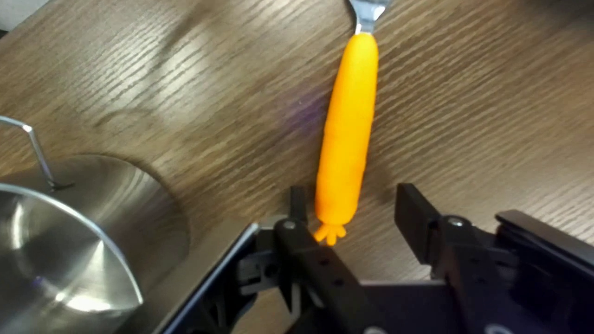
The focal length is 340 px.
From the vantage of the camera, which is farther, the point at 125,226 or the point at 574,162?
the point at 574,162

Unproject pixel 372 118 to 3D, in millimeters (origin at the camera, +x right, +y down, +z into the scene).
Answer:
(36, -24, 164)

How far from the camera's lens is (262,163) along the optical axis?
0.17 meters

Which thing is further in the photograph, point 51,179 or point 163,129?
point 163,129

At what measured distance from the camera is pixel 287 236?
0.11m

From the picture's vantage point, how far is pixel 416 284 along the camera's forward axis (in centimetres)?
9.4

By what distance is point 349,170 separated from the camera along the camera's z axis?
0.16 m

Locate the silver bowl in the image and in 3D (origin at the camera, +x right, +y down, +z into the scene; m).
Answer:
(138, 199), at (-0.073, 0.014, 0.155)

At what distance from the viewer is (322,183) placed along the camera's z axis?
0.551ft

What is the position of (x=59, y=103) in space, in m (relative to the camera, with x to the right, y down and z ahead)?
(-0.114, -0.031, 0.163)

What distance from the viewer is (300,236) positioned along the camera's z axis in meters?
0.11

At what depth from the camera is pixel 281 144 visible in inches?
6.72

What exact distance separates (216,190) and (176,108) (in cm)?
4.5

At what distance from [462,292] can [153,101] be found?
15.0 cm

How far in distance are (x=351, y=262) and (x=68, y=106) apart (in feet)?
0.54

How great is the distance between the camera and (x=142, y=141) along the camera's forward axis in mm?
168

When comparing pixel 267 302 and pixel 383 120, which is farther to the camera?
pixel 267 302

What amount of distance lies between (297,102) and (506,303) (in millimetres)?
119
